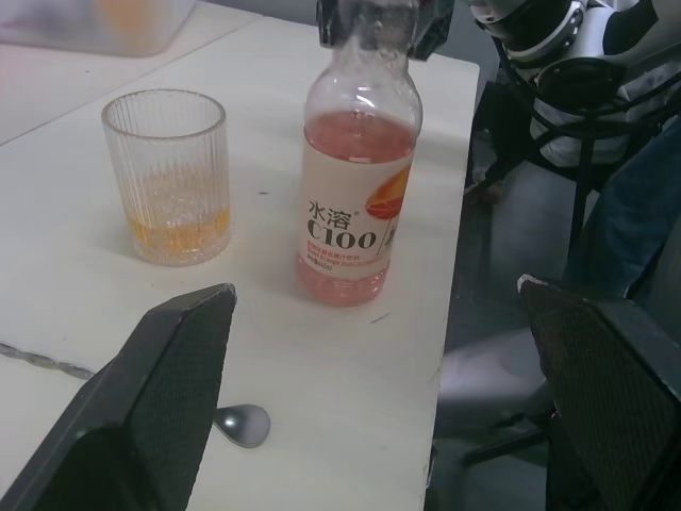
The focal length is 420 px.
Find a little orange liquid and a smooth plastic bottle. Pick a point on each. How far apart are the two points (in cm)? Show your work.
Little orange liquid: pixel (355, 137), depth ≈ 19.6 cm
Smooth plastic bottle: pixel (363, 109), depth ≈ 19.2 cm
Offset across the image ≈ 1.3 cm
Depth offset = 19.6 - 19.2 = 0.4 cm
Straight-line distance = √(offset across the image² + depth offset²) = √(1.3² + 0.4²) = 1.4 cm
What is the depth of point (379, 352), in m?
0.249
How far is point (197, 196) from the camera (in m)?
0.249
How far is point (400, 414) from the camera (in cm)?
22.3
